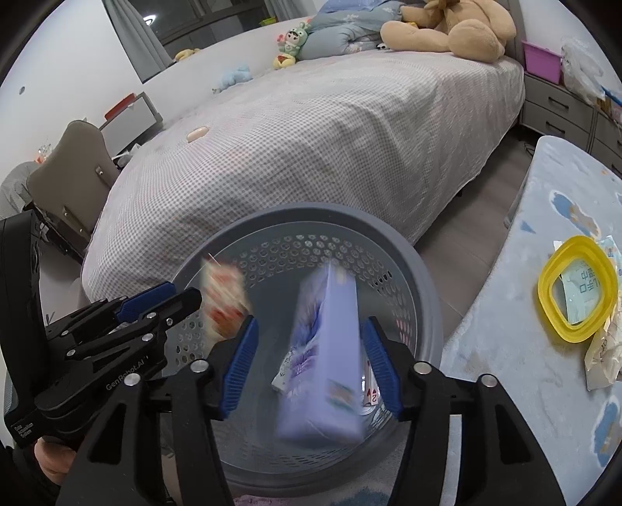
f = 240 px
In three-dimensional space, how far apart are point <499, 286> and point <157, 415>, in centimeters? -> Looks like 22.2 centimeters.
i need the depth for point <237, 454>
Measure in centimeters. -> 14.6 centimeters.
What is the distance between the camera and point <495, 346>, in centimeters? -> Maybe 12.0 centimeters.
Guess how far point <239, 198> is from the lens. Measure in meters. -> Looks like 0.291 meters.
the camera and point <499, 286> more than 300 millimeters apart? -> No
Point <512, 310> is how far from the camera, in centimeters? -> Close to 12.9 centimeters.
